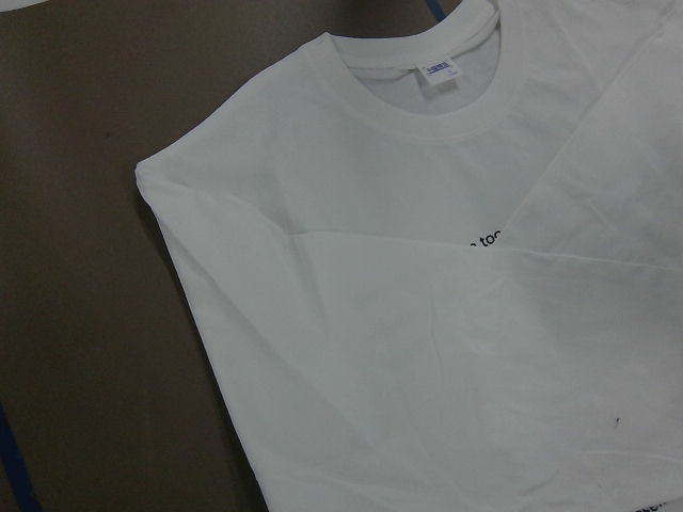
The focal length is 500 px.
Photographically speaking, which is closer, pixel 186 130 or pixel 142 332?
pixel 142 332

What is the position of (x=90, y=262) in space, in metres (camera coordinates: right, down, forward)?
(-0.159, 0.002, 0.313)

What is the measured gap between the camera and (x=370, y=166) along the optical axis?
0.364 metres

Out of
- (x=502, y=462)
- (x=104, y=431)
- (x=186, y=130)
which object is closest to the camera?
(x=104, y=431)

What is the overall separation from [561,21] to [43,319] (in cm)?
46.6

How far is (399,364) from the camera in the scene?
32.7 cm

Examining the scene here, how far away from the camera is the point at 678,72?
44.1cm

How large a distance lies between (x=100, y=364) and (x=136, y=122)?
0.165 m

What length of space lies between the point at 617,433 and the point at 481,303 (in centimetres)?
12.6

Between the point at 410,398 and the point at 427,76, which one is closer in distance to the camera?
the point at 410,398

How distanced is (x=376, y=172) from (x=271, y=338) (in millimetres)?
142

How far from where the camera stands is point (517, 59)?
0.414 metres

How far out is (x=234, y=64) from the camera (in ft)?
1.212

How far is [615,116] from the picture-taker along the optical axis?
0.415 meters

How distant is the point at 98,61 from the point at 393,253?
9.82 inches

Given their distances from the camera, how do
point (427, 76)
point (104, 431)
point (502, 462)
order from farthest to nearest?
point (427, 76) → point (502, 462) → point (104, 431)

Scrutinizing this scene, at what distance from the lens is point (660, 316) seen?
0.367m

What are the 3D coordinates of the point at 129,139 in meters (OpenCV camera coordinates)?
(-0.146, -0.082, 0.340)

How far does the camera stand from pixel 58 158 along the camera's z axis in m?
0.328

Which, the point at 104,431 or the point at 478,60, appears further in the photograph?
the point at 478,60

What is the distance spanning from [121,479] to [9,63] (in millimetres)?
287

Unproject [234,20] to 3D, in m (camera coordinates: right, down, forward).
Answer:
(-0.082, -0.182, 0.379)

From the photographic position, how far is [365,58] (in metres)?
0.388
